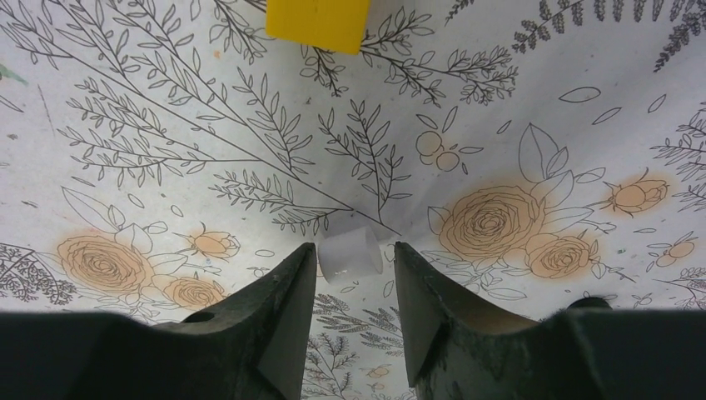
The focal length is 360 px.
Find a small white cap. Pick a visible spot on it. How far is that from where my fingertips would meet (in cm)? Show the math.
Where the fingertips would meet: pixel (354, 248), depth ≈ 14.9 cm
Small white cap: pixel (349, 250), depth ≈ 14.6 cm
Forward = object depth − fingertip depth = 14.6 − 14.9 = -0.3 cm
Right of the fingertips ≈ -0.2 cm
Down from the fingertips ≈ 0.0 cm
Distance = √(forward² + right² + down²) = √((-0.3)² + (-0.2)² + 0.0²) = 0.4 cm
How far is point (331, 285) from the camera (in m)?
0.172
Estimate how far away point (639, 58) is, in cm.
10.7
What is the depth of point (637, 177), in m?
0.133
